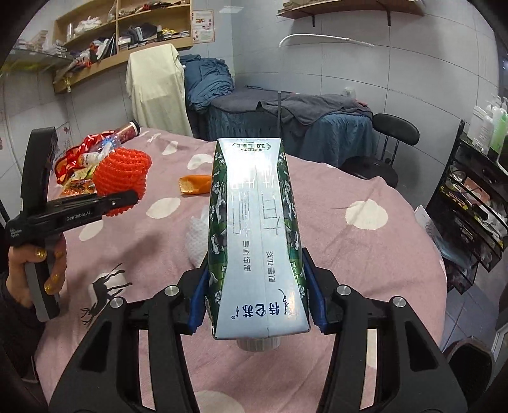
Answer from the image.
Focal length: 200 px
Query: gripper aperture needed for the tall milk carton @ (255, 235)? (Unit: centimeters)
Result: 4.6cm
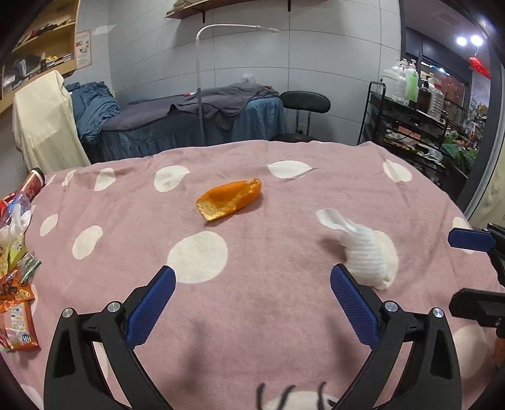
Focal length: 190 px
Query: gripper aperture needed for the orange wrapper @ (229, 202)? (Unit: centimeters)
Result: 3.6cm
